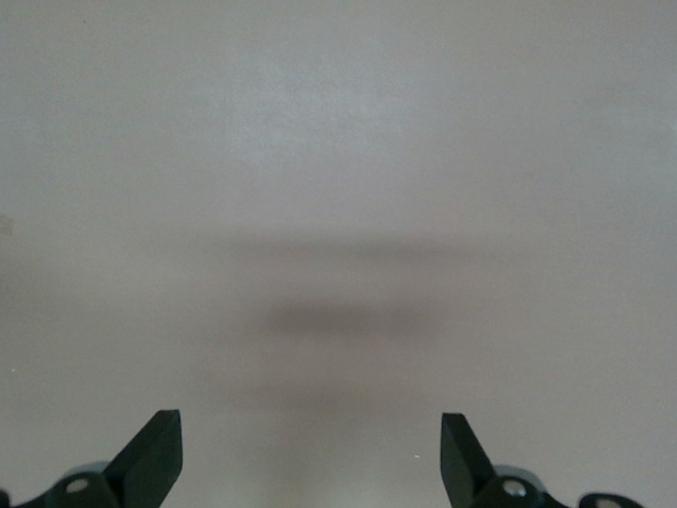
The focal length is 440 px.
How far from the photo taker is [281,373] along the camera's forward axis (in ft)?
1.920

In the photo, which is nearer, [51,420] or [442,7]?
[442,7]

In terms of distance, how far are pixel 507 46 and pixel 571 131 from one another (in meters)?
0.130

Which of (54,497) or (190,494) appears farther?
(190,494)

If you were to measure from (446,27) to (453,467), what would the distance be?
511 mm

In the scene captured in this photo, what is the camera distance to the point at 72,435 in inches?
23.39

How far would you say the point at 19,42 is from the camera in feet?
1.656

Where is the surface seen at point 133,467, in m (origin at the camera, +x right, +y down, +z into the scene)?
(-0.054, 0.056, 0.115)

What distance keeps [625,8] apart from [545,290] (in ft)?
1.138

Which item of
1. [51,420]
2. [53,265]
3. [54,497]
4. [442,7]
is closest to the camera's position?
[54,497]

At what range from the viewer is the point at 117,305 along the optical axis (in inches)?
22.15

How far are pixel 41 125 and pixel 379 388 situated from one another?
52.9cm

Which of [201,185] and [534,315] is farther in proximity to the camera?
[534,315]

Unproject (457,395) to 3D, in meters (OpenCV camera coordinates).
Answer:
(0.162, 0.193, 0.597)

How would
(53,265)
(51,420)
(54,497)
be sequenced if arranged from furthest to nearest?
1. (51,420)
2. (53,265)
3. (54,497)

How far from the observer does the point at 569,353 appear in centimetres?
59.0

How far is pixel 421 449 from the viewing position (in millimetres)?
610

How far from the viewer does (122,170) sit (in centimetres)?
53.3

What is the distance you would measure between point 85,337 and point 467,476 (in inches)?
22.97

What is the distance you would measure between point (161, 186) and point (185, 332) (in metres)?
0.187

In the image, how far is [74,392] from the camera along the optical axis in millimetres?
583

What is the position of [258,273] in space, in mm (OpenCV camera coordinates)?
(-101, 25, 560)

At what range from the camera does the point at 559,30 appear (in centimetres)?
51.6
